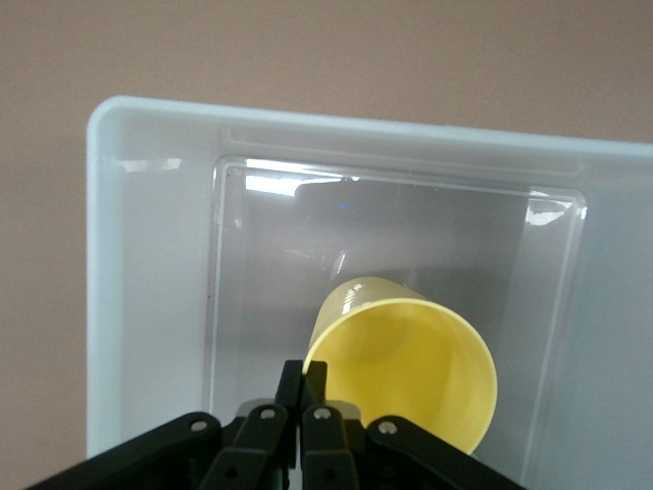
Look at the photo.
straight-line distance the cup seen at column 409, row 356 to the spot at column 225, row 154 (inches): 6.3
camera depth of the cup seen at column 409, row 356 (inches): 8.9
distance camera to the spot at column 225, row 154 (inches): 9.4
